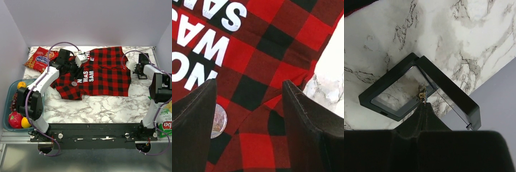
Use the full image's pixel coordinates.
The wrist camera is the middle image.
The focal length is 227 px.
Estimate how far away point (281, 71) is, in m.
0.292
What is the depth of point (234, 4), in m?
0.286
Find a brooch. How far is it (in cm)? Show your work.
Pixel: (219, 119)
Opposite edges: (217, 136), (222, 107)
Size in pixels = sqrt((222 - 217)^2 + (136 - 107)^2) = 29 px
Physical size ≈ 3.5 cm
Depth = focal length * physical size / size in pixels = 227 * 3.5 / 29 = 27.4 cm
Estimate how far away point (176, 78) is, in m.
0.285
